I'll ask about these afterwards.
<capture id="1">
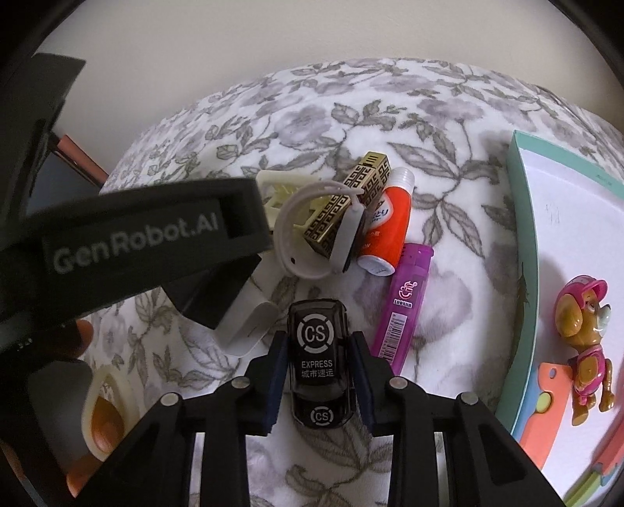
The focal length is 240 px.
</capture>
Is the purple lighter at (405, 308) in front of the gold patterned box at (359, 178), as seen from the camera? yes
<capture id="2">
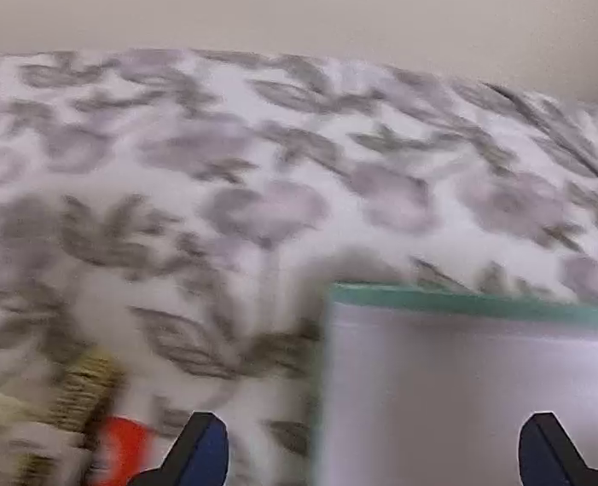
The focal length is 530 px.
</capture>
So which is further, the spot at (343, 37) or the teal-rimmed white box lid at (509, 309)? the spot at (343, 37)
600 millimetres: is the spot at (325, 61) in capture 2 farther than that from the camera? no
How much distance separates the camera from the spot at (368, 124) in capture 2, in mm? 348 millimetres
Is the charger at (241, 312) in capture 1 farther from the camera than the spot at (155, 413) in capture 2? no
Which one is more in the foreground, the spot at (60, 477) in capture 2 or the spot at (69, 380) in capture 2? the spot at (60, 477) in capture 2
